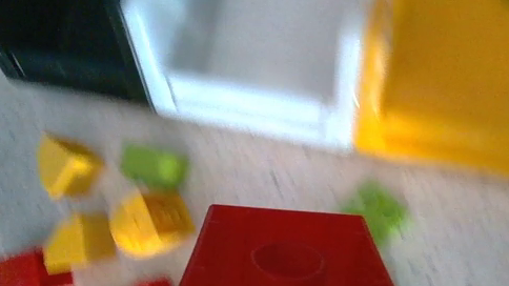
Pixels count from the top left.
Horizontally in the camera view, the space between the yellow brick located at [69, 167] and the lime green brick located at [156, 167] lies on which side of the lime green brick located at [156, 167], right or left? Left
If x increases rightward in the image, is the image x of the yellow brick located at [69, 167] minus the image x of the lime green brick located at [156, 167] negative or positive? Negative
